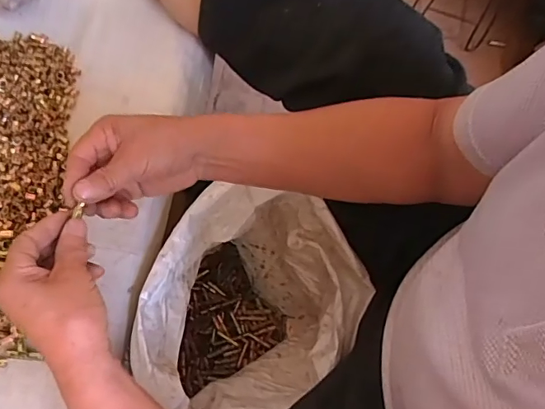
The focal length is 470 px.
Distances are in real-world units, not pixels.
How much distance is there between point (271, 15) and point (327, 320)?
0.351 meters

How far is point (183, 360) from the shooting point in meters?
0.738

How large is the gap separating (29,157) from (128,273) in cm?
17.7

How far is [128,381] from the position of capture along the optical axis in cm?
32.7

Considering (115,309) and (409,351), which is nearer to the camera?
(409,351)

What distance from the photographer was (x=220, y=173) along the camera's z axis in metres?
0.445

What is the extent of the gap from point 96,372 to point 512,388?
0.258 m

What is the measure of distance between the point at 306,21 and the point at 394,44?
0.093 m

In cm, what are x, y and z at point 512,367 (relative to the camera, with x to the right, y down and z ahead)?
(13.1, 9.3, 29.0)

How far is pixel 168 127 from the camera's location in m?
0.409

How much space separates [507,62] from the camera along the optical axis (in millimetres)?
1426

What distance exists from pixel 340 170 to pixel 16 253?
290 mm

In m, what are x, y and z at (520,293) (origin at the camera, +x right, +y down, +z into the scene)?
(0.142, 0.054, 0.307)

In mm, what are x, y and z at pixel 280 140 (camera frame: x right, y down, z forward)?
(3, -57, 437)

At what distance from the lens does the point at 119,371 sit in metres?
0.326

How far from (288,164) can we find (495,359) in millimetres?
224

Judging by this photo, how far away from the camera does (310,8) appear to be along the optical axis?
0.499 meters

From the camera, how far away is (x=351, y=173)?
1.473ft

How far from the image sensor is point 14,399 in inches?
16.13
